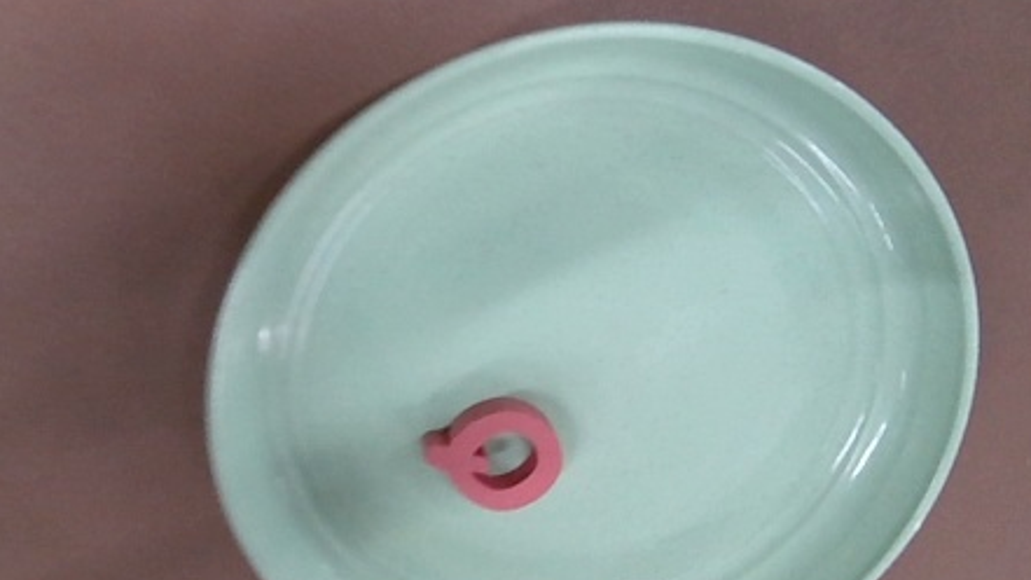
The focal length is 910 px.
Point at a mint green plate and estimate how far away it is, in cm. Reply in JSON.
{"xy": [653, 232], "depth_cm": 23.9}
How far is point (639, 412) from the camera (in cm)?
25.7
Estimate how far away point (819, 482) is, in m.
0.262
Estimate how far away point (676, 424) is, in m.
0.259
